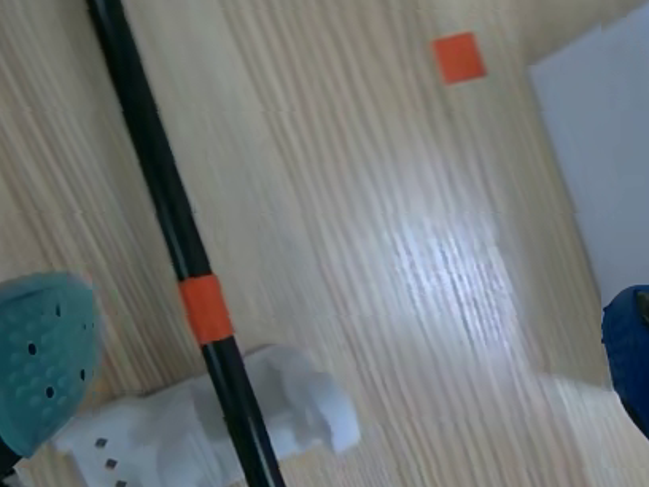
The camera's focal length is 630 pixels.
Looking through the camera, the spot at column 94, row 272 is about 0.224 m away.
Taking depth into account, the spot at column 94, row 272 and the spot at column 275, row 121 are 0.083 m apart.
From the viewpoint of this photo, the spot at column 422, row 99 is 0.251 m away.
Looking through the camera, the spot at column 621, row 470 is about 0.267 m away.
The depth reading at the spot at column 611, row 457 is 0.266 m.
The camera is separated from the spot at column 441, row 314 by 0.250 m.
